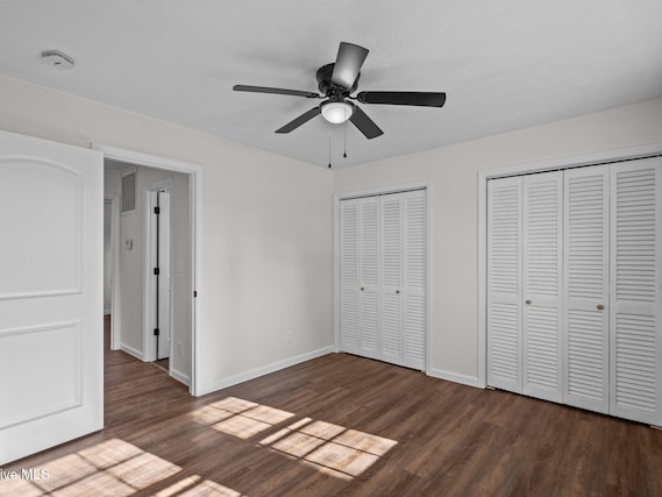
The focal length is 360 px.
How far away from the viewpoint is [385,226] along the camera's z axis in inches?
176

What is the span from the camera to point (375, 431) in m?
2.75

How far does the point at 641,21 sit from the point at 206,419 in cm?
371

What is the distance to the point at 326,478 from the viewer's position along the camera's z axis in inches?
85.4

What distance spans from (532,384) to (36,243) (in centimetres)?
414

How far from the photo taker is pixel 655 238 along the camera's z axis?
9.44ft

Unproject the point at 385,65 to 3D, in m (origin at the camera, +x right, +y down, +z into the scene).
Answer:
(0.33, -1.12, 2.25)

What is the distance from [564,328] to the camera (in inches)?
129

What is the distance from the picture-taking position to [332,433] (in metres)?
2.70

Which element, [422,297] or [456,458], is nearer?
[456,458]

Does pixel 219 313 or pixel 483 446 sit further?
pixel 219 313

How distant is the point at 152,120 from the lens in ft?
9.97

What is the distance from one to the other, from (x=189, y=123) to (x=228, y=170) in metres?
0.62

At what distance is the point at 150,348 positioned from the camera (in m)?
4.34

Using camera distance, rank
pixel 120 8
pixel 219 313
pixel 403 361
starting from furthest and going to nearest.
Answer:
pixel 403 361 > pixel 219 313 > pixel 120 8

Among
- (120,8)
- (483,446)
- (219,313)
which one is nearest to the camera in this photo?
(120,8)

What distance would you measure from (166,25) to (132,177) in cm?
327

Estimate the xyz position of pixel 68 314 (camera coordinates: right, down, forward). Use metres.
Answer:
(-1.83, 0.46, 2.46)

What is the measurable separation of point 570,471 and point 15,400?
349cm

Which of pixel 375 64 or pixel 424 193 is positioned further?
pixel 424 193

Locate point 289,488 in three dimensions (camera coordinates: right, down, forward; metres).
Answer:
(-0.24, 1.37, 2.08)

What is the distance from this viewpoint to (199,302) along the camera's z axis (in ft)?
11.2

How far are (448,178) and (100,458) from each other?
12.5 ft
